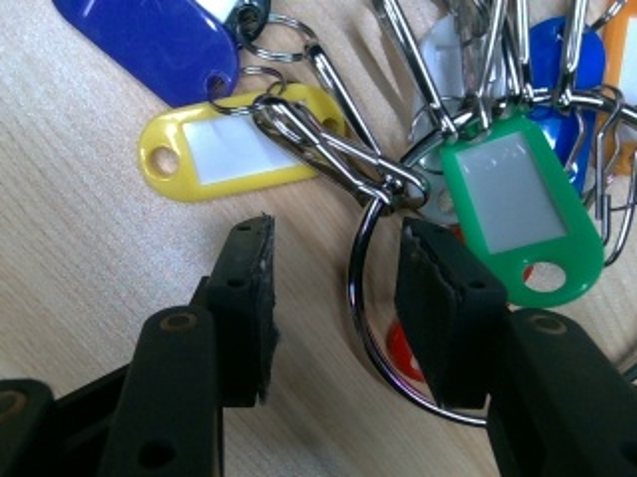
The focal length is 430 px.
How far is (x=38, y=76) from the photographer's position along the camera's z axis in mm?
97

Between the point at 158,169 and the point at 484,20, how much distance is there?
83 millimetres

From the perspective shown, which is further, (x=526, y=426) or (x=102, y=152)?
(x=102, y=152)

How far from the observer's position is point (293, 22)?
9.9 centimetres

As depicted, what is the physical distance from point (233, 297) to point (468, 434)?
91mm

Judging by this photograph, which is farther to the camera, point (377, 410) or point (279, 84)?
point (377, 410)

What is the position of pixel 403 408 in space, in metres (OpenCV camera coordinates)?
(0.024, 0.048, 0.122)

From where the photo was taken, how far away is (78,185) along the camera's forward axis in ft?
0.335

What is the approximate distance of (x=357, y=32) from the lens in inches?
3.97

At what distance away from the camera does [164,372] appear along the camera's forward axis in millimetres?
58

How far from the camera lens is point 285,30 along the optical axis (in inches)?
3.90

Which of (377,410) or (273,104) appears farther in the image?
(377,410)

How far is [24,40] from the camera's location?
9.6 centimetres

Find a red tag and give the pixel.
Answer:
(399,350)

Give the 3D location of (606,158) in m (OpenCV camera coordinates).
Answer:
(0.072, -0.020, 0.111)

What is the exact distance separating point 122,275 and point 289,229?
0.044 m

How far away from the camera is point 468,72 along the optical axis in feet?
0.332

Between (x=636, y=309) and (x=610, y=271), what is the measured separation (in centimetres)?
1.4
